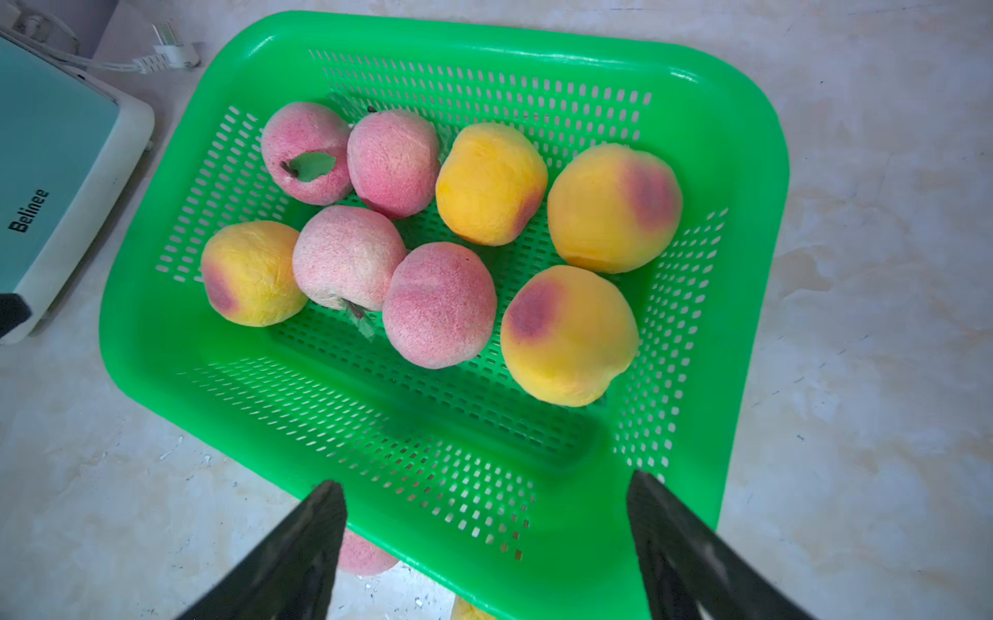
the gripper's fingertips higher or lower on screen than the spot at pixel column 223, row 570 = higher
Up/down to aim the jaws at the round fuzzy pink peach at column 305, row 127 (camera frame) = up
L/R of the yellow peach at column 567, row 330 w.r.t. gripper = right
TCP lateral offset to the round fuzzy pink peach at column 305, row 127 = left: 5 inches
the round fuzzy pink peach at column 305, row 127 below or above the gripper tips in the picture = above
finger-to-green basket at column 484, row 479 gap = 5 inches
